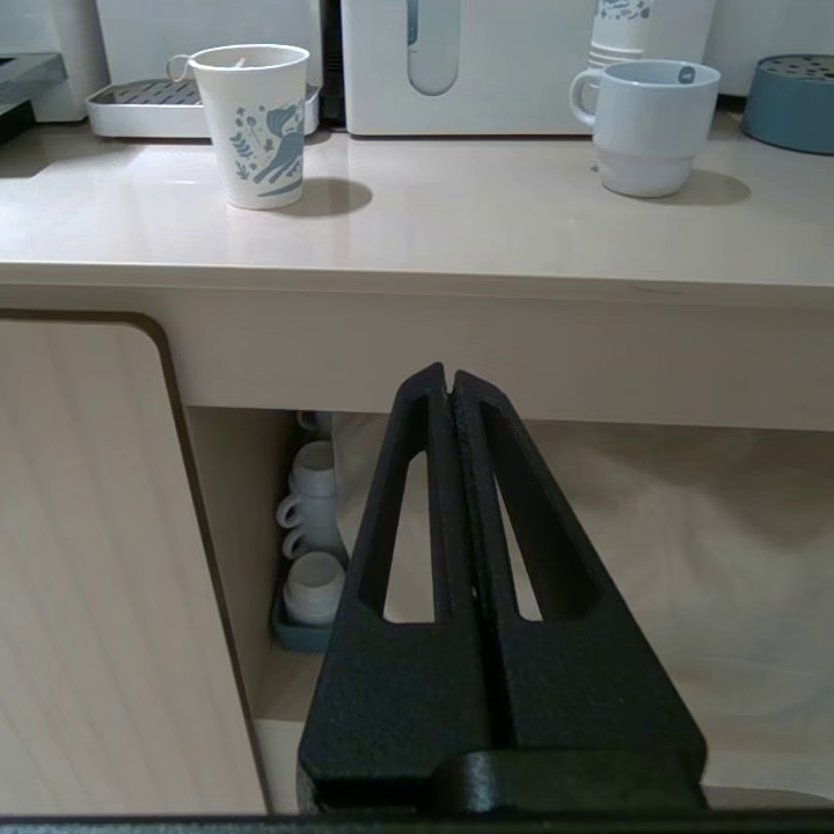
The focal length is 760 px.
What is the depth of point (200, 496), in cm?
56.1
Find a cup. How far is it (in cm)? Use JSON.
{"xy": [648, 119], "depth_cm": 48.4}
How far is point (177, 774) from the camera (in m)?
0.803
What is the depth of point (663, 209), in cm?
50.4
